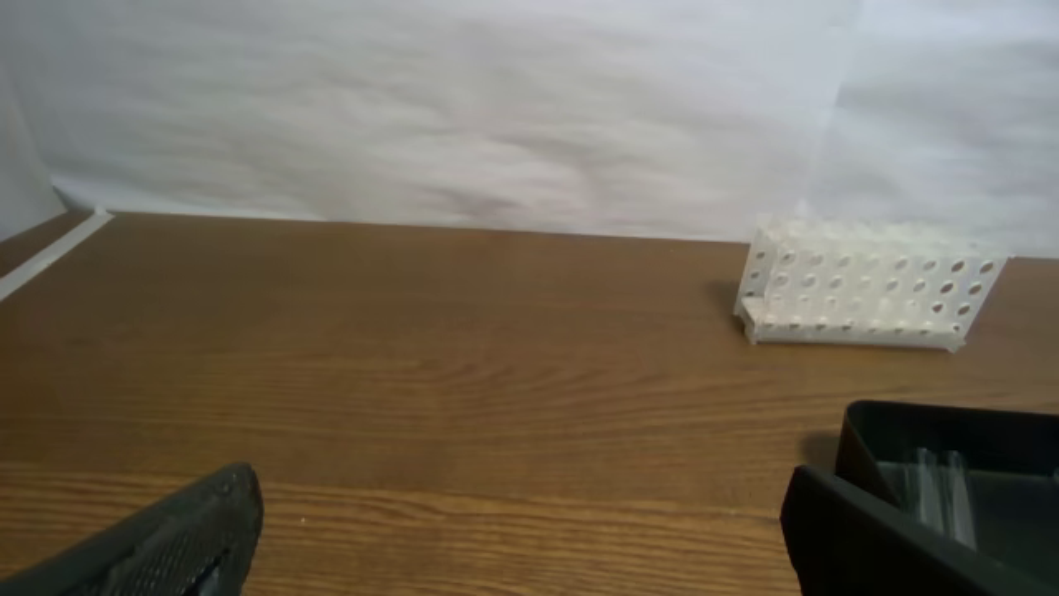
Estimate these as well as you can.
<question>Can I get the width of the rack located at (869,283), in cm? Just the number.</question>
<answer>10.2</answer>
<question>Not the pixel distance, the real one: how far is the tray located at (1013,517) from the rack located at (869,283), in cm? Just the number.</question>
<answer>18.9</answer>
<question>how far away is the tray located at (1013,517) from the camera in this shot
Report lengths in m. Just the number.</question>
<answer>0.305</answer>
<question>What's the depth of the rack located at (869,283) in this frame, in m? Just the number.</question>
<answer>0.435</answer>
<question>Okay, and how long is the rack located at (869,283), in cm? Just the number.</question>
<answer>19.4</answer>
